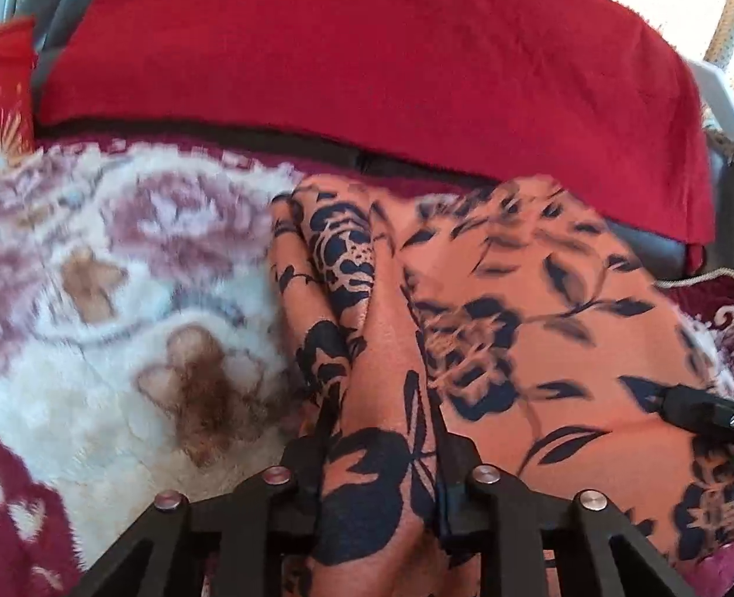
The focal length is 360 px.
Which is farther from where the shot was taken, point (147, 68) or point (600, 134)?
point (600, 134)

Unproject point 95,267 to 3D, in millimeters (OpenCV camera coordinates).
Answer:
(-172, -21, 180)

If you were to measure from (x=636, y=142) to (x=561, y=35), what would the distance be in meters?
0.212

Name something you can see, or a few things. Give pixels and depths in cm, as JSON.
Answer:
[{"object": "red blanket", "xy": [378, 41], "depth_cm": 36.0}, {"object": "plush floral blanket", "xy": [85, 293], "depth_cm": 16.6}]

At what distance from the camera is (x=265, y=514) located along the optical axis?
2.51 inches

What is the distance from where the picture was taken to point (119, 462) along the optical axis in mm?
120

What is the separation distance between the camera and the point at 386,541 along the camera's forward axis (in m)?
0.065

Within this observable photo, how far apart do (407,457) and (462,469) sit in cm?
1.5

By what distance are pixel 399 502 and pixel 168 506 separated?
0.053 metres

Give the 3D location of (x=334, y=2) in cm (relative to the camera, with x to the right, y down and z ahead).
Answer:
(-4.3, -37.6, 34.0)

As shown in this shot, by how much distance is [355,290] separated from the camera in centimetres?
11.2

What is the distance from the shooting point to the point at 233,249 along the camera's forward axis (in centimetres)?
23.7

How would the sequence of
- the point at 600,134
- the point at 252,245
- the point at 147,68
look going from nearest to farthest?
the point at 252,245
the point at 147,68
the point at 600,134

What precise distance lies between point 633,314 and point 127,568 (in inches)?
8.33

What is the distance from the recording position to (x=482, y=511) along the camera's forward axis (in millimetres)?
68

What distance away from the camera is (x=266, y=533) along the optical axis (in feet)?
0.192

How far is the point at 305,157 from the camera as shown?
383 millimetres

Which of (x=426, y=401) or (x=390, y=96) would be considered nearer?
(x=426, y=401)
